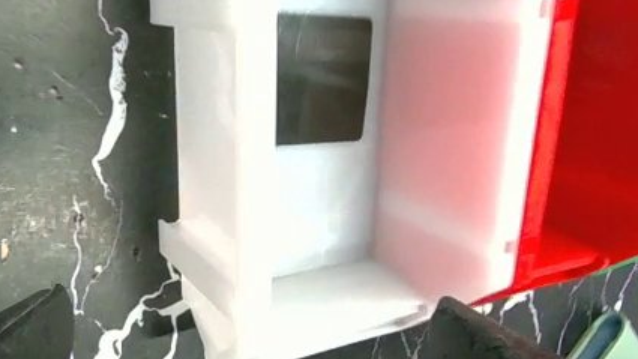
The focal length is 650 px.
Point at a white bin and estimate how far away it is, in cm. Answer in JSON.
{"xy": [326, 236], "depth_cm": 30.4}
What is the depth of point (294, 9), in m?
0.263
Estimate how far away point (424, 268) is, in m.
0.285
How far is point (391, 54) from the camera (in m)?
0.290
